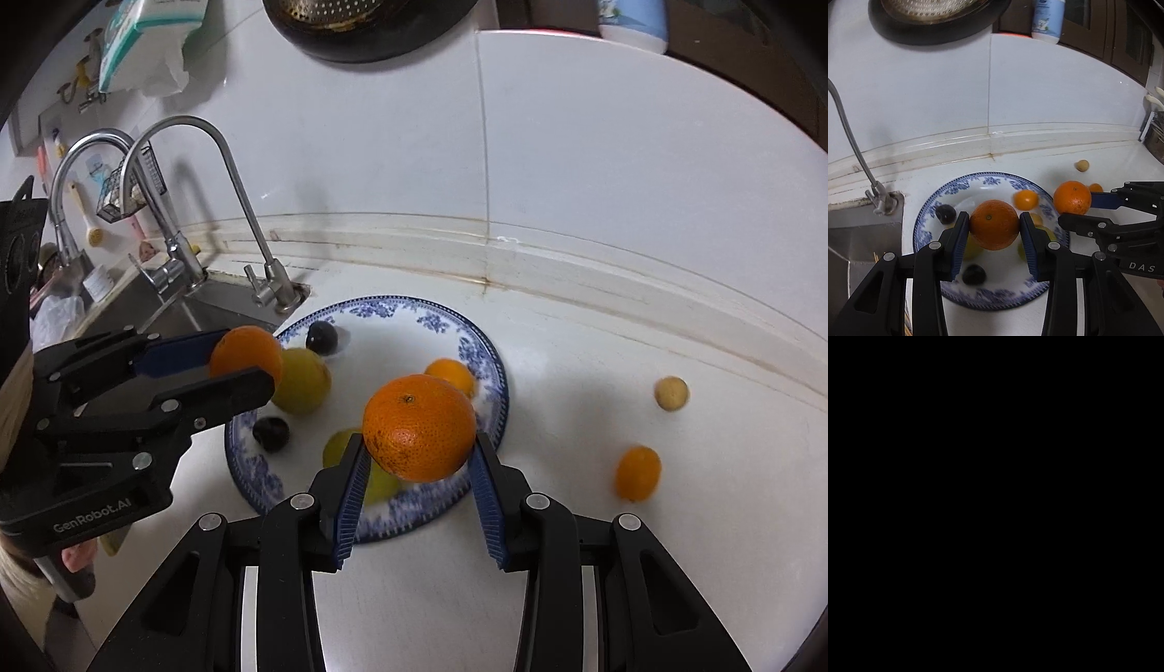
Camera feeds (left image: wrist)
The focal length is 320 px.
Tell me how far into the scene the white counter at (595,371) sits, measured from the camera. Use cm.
Roughly 22.5 centimeters
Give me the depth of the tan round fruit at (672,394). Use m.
Roughly 0.178 meters
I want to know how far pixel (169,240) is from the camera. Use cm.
Roughly 38.4 centimeters
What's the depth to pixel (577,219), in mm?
Roughly 233 millimeters
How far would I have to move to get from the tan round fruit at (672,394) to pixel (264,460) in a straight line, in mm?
Roughly 298 millimeters
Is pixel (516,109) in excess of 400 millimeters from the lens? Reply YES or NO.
NO
